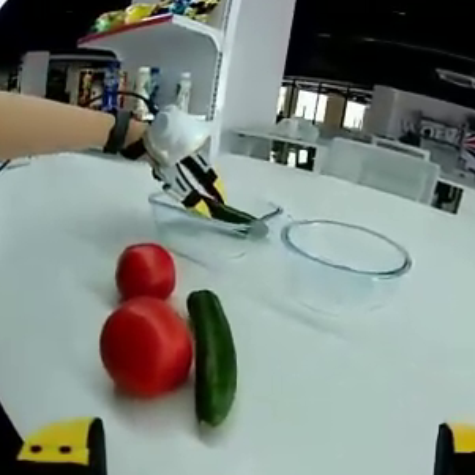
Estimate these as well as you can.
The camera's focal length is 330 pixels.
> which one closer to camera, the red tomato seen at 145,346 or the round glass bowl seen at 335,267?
red tomato
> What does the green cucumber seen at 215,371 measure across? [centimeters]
3.2
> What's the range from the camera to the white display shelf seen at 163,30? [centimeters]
98.9
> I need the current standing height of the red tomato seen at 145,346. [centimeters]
6.8
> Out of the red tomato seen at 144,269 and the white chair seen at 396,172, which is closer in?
red tomato
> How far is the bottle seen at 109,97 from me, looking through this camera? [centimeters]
112.0
